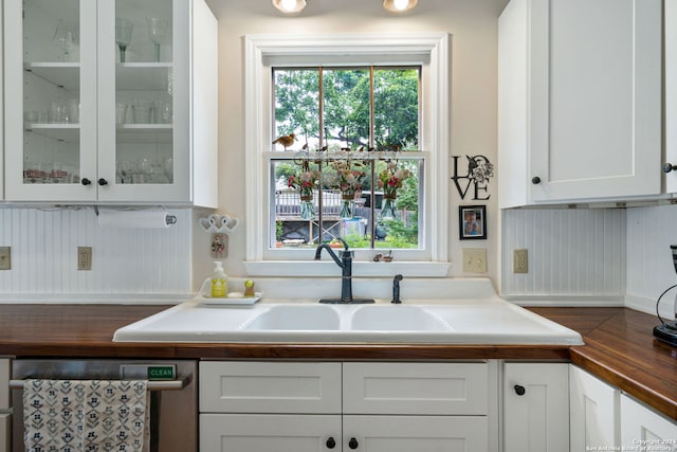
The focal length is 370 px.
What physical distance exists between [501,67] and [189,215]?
5.35 feet

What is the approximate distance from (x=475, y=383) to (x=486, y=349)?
0.38 feet

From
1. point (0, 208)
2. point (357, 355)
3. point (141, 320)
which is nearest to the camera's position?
point (357, 355)

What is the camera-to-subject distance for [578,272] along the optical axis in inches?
68.5

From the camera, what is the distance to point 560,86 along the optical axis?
1.38 meters

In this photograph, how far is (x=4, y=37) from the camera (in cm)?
150

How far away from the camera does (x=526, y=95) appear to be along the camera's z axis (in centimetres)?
146

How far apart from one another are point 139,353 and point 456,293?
1.34 metres

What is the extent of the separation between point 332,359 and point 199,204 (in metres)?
0.88

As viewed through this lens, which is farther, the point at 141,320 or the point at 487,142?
the point at 487,142

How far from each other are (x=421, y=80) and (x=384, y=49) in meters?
0.25

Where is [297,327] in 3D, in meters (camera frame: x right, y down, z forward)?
(-0.18, 0.46, 1.67)

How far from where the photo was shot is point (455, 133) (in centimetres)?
180

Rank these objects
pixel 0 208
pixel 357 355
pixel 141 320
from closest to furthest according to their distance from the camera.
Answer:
pixel 357 355, pixel 141 320, pixel 0 208

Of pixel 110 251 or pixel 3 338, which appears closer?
pixel 3 338

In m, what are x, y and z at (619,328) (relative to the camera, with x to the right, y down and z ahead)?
(1.04, 0.38, 1.37)

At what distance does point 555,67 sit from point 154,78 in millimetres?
1573

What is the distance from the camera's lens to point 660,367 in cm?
100

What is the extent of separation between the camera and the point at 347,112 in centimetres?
194

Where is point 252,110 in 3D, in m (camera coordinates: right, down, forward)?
(-0.42, -0.57, 1.82)

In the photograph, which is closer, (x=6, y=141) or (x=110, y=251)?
(x=6, y=141)

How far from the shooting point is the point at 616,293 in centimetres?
173

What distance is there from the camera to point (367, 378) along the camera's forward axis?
3.89 ft
